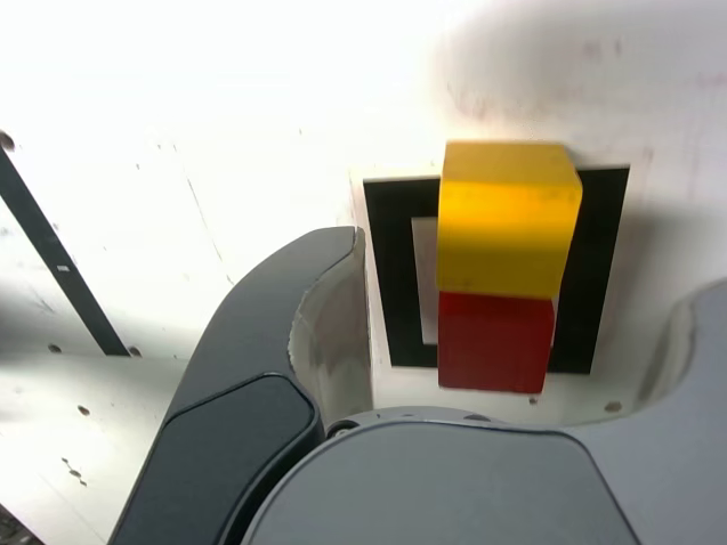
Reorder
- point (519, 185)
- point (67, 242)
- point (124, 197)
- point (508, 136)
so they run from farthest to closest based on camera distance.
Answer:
point (67, 242) → point (124, 197) → point (508, 136) → point (519, 185)

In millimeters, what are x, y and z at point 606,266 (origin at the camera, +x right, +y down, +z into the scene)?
(99, -3, 181)

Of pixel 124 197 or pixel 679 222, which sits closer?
pixel 679 222

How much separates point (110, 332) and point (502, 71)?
0.850 feet

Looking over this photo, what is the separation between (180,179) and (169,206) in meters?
0.017

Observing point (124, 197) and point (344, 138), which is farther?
point (124, 197)

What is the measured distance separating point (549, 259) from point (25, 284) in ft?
0.945

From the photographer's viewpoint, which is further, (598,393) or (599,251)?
(598,393)

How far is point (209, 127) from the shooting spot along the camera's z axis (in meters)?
0.181

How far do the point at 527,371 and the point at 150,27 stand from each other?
185 mm

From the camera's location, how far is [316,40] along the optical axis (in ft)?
0.506

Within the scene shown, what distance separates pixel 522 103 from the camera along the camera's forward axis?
153 mm

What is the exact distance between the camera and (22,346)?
300mm

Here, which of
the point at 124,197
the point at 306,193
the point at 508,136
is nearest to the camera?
the point at 508,136

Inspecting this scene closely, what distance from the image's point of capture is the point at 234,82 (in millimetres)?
168

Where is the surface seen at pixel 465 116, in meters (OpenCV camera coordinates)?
(0.036, -0.056, 0.159)

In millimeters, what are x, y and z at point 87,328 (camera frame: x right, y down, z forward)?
(-172, 35, 274)

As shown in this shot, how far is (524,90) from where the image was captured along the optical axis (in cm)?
15.1

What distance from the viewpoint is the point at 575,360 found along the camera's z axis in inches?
8.38

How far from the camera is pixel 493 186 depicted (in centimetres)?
12.3

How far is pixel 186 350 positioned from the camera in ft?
0.875

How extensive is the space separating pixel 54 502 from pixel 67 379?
0.801ft

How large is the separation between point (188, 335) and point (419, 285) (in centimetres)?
14.2
